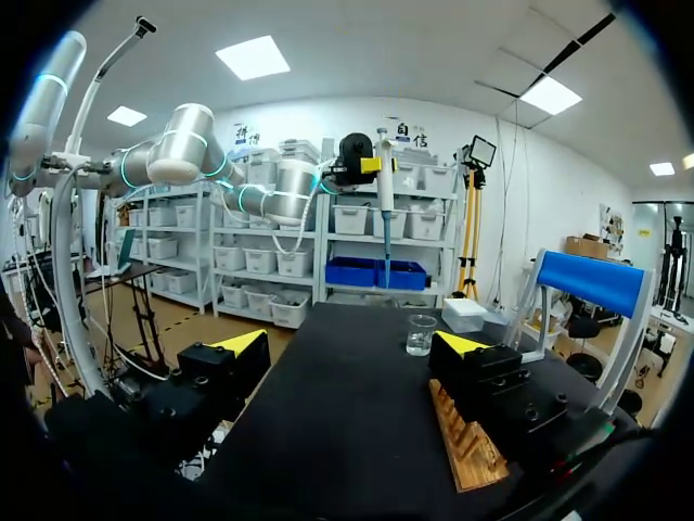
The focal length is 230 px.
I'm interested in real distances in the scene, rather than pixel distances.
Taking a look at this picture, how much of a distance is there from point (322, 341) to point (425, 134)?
8.225ft

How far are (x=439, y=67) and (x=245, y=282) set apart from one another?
303.8 cm

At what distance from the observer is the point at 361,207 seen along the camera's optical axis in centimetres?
181.3

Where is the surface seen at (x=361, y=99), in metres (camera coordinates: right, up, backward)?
(0.119, 1.828, -2.268)

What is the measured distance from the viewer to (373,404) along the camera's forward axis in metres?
0.32

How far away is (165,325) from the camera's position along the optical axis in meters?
1.67

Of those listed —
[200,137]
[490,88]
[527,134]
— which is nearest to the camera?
[200,137]

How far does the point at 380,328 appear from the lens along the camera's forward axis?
625 mm

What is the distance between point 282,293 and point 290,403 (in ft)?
6.65

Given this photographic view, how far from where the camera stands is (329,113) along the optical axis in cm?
232.0

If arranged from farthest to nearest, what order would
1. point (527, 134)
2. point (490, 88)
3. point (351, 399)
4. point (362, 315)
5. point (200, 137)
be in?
point (527, 134) > point (490, 88) > point (362, 315) > point (200, 137) > point (351, 399)

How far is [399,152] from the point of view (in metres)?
2.29

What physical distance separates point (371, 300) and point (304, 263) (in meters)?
0.76

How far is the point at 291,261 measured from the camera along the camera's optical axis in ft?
6.61

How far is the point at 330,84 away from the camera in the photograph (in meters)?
2.04

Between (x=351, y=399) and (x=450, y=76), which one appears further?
(x=450, y=76)

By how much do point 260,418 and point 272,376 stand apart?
0.372 ft

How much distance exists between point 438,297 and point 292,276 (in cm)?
150.3

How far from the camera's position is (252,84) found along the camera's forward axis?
75.83 inches

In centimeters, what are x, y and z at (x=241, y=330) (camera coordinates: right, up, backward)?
(-106.7, -74.2, -194.4)

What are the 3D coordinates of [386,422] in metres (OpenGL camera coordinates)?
(0.053, -0.255, -0.274)
